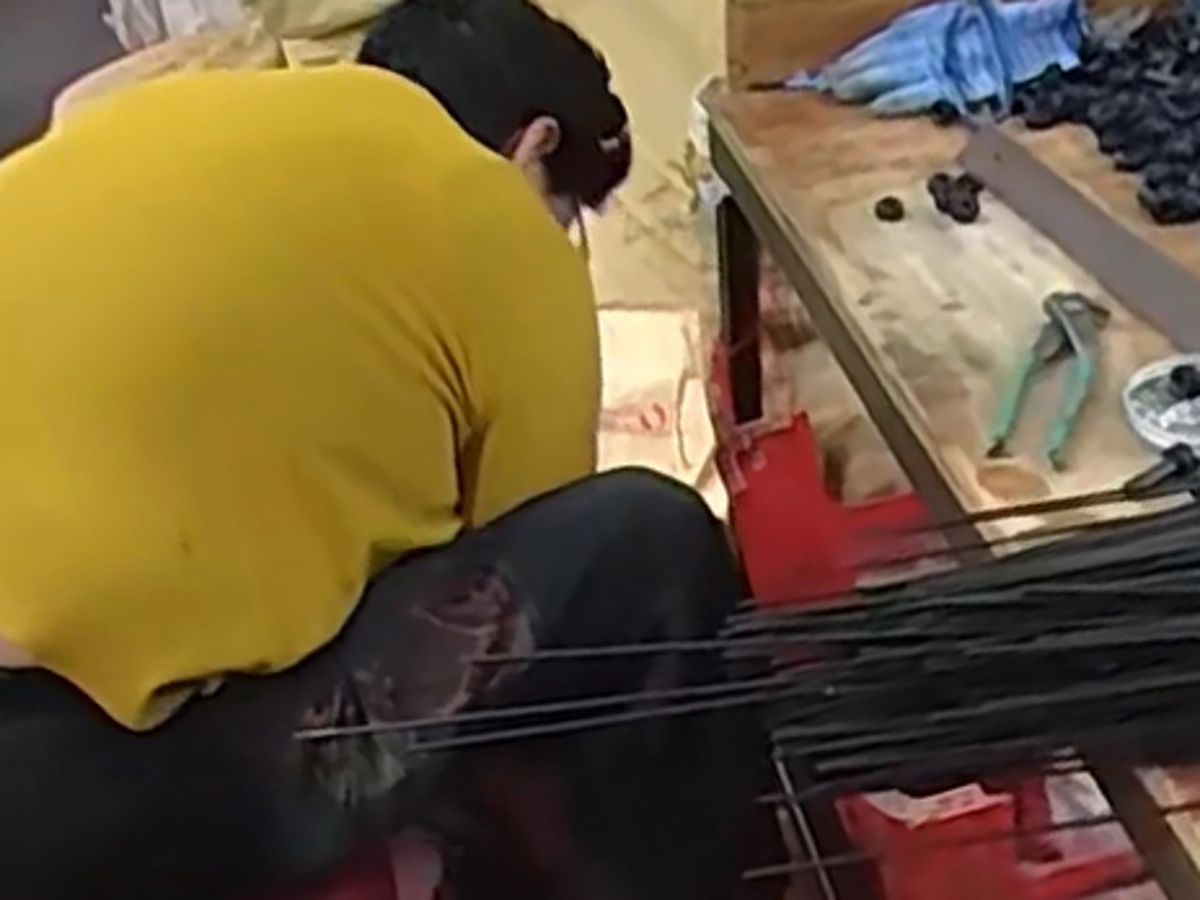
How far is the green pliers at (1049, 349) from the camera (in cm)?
83.3
